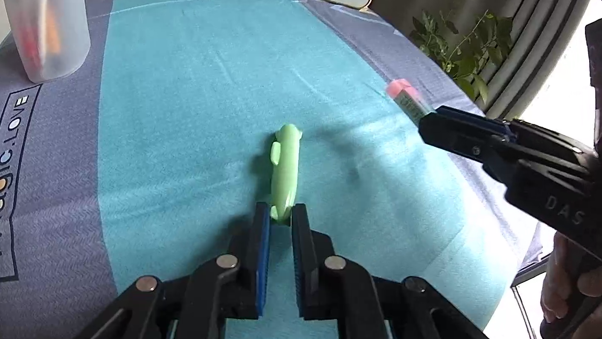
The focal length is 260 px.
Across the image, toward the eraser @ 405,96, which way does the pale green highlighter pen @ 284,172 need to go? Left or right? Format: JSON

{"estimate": "right"}

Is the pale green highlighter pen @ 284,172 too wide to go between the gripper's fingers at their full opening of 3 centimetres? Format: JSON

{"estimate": false}

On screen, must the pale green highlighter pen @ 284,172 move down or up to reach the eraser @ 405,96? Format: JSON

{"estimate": "up"}

